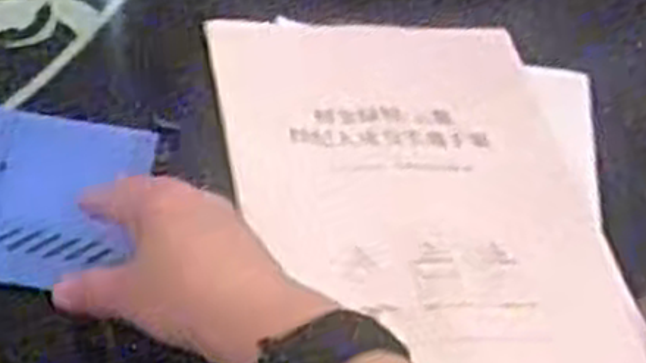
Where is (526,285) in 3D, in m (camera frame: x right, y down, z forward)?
(0.107, 0.055, 0.622)

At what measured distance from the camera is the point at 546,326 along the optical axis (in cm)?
60.9

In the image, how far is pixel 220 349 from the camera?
459 millimetres

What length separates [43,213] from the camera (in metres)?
0.600

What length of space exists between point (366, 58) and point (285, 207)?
143 mm

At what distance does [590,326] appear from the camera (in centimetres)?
61.1

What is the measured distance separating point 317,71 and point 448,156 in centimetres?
9.8

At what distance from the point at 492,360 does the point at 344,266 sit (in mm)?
91

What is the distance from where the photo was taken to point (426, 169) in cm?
68.2

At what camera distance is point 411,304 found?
0.605 m

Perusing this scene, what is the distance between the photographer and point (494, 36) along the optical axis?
2.529ft

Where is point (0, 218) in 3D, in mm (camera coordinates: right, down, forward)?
(-171, 20, 592)

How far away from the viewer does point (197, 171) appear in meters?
0.643

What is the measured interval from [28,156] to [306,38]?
0.665 feet

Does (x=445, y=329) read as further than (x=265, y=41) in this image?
No

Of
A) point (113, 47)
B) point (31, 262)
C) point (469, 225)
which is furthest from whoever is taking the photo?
point (113, 47)

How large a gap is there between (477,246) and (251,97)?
0.160 metres

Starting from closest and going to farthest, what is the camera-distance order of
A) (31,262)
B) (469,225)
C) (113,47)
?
(31,262) < (469,225) < (113,47)

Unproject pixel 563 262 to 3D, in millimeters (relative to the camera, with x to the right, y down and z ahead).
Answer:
(129, 43, 635)

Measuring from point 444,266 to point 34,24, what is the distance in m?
0.301

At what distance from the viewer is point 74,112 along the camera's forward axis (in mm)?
670

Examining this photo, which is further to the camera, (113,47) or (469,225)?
(113,47)

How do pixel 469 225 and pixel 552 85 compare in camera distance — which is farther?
pixel 552 85
